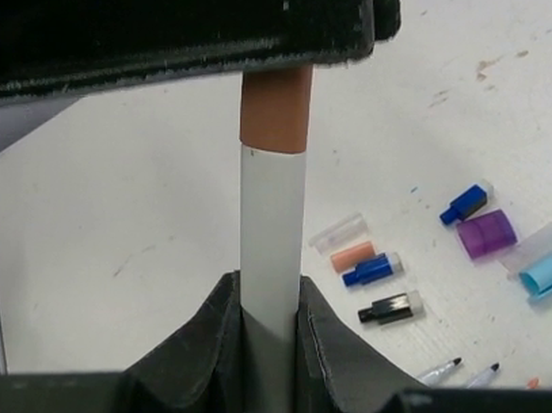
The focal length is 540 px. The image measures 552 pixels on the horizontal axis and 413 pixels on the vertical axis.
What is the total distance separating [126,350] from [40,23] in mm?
351

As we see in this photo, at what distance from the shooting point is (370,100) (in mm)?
455

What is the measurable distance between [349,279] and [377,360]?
27.6 centimetres

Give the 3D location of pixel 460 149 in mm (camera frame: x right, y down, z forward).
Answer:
(137, -42, 397)

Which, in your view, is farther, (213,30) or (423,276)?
(423,276)

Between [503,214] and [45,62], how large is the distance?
1.044 feet

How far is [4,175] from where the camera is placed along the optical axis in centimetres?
58.1

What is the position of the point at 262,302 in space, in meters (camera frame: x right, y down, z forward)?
(-0.003, 0.019, 0.107)

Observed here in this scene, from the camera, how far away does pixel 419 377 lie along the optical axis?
0.32m

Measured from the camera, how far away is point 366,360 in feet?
0.29

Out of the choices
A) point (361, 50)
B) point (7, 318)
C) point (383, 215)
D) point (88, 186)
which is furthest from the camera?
point (88, 186)

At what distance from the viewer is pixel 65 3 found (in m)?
0.08

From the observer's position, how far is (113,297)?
1.424 ft

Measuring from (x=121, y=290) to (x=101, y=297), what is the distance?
19 mm

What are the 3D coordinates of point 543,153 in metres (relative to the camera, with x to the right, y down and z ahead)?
(0.187, -0.037, 0.372)

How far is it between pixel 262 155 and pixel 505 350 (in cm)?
27.3

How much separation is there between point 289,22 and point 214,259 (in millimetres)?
354

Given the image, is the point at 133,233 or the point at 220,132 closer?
the point at 133,233

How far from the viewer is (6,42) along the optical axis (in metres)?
0.09

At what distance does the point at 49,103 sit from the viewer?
63.8 centimetres

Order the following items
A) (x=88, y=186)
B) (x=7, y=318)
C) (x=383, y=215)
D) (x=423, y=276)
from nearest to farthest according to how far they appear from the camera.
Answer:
(x=423, y=276) → (x=383, y=215) → (x=7, y=318) → (x=88, y=186)

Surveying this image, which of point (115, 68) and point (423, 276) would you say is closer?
point (115, 68)

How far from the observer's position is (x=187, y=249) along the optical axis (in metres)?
0.43
